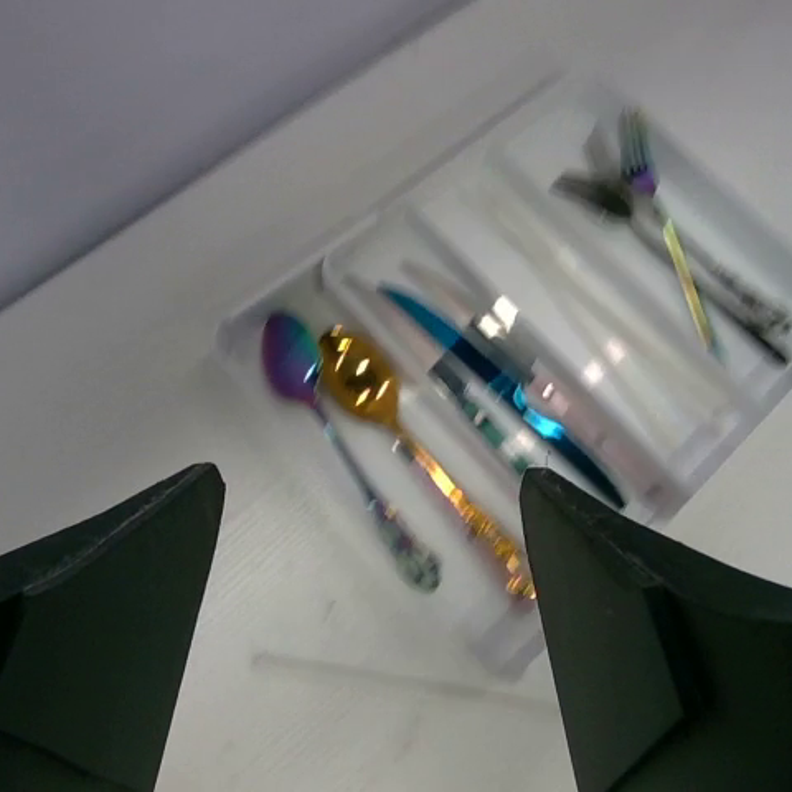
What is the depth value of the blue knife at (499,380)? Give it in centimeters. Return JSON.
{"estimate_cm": 42.9}
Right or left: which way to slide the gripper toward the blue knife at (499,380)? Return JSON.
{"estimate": "right"}
